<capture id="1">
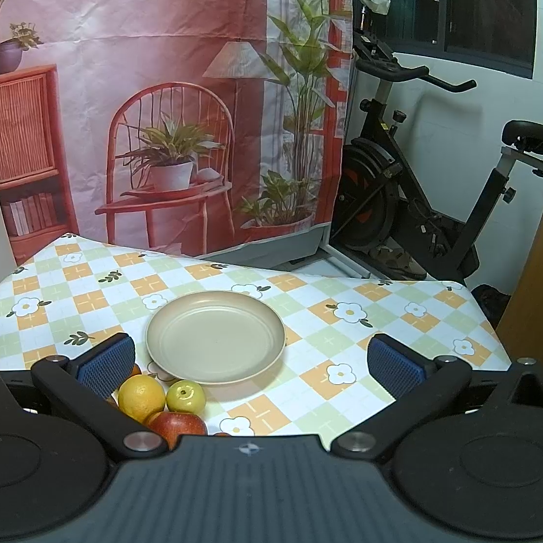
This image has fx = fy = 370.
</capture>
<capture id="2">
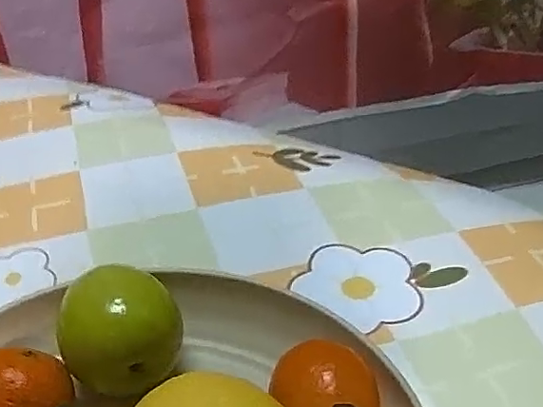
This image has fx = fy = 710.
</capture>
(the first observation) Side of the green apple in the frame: left.
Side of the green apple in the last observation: left.
